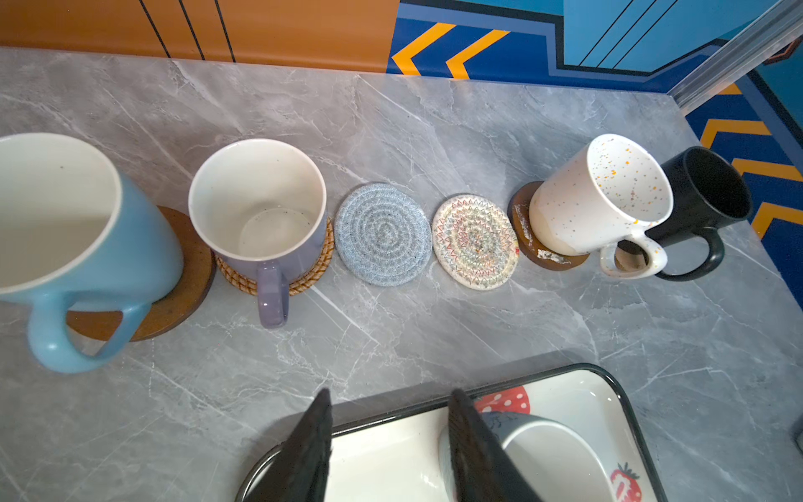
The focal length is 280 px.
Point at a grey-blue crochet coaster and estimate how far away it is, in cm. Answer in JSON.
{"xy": [383, 234], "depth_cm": 29.5}
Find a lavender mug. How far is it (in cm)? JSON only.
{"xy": [257, 190], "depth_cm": 24.4}
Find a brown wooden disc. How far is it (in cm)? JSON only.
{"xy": [96, 325], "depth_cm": 21.7}
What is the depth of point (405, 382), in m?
0.256
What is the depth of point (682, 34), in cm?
44.6
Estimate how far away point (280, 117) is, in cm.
32.7
